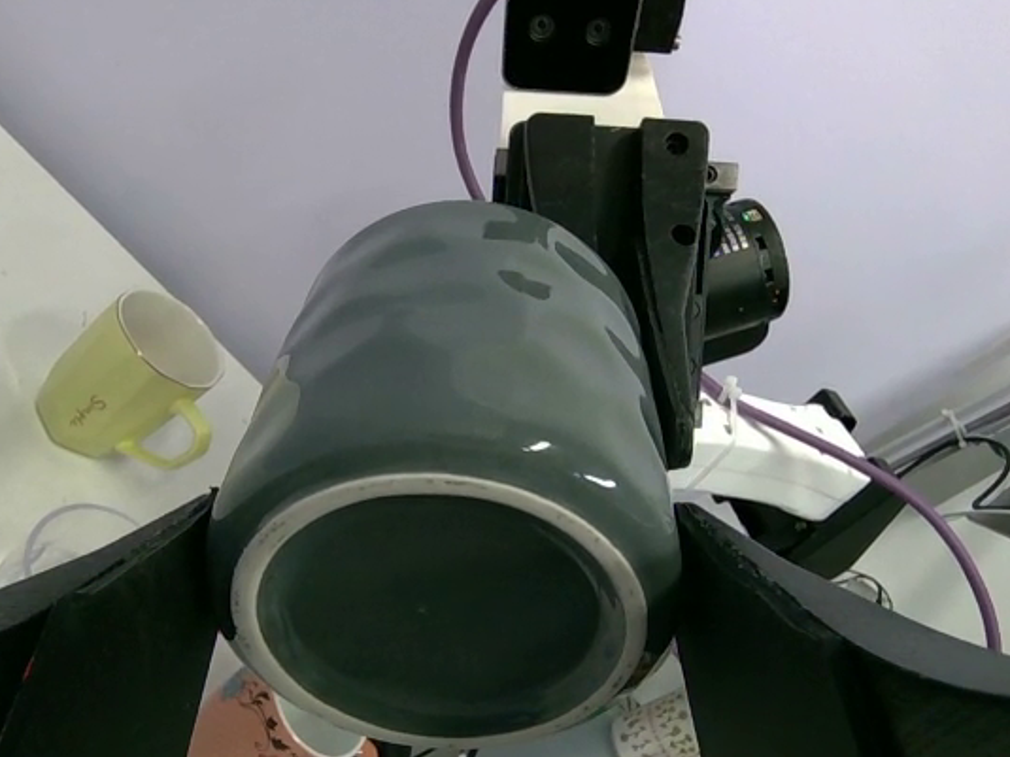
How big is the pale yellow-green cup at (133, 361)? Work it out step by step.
Real size ≈ 11.2 cm
Opposite edges: (119, 449), (145, 291)
Apparent size = √((145 − 119)² + (449 − 291)²) = 160 px
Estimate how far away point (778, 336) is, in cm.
78.0
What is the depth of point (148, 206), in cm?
72.4
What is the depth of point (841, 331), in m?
0.774
